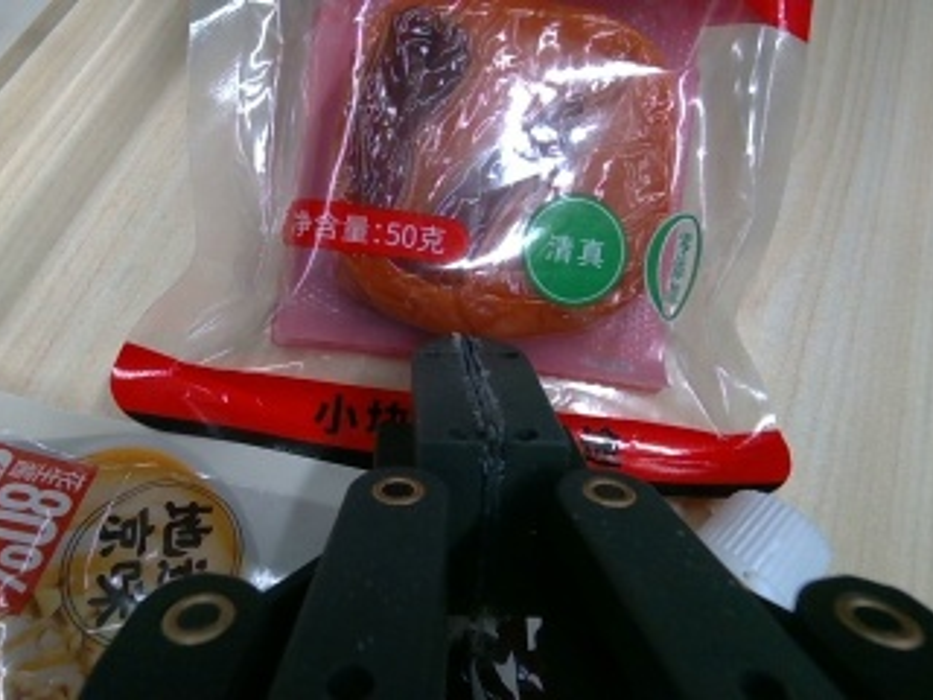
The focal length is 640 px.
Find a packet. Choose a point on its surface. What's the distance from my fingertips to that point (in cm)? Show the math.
Where the fingertips would meet: pixel (462, 392), depth ≈ 11.4 cm
Packet: pixel (491, 167), depth ≈ 9.8 cm
Ahead = object depth - fingertip depth = 9.8 - 11.4 = -1.6 cm
Right of the fingertips ≈ 0.3 cm
Down from the fingertips ≈ -3.6 cm
Straight-line distance = sqrt(ahead^2 + right^2 + down^2) = sqrt((-1.6)^2 + 0.3^2 + (-3.6)^2) = 4.0 cm
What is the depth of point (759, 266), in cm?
13.5
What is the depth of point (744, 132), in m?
0.143
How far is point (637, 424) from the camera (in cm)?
9.8
